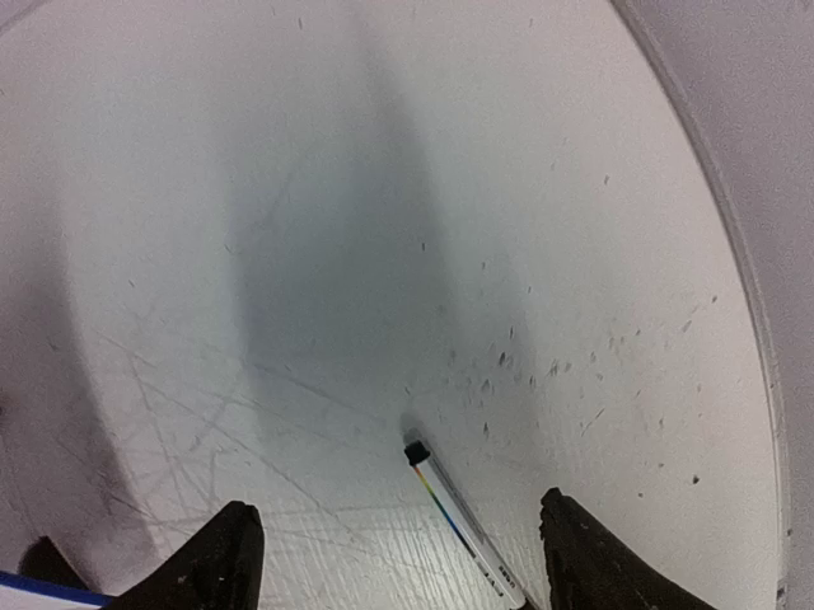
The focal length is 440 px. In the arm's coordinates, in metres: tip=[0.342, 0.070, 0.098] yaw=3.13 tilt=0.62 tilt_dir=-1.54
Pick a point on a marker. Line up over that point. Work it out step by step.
Marker: pixel (481, 552)
Where the gripper would land: (409, 451)
Gap right in the picture ≈ 0.035 m
Gap up in the picture ≈ -0.053 m
Picture right, in the arm's axes = (cos(yaw), sin(yaw)) = (cos(3.13), sin(3.13)) = (-1.000, 0.012)
Picture up, in the arm's axes = (-sin(yaw), cos(yaw)) = (-0.012, -1.000)
Move = gap right × picture right + gap up × picture up = 0.035 × (-1.000, 0.012) + (-0.053) × (-0.012, -1.000) = (-0.034, 0.053) m
Target = tip + move = (0.342, 0.070) + (-0.034, 0.053) = (0.308, 0.123) m
Length of the move = √((-0.034)² + 0.053²) = 0.063 m
Already lined up (within 0.02 m)? 0.063 ≥ 0.02, so no
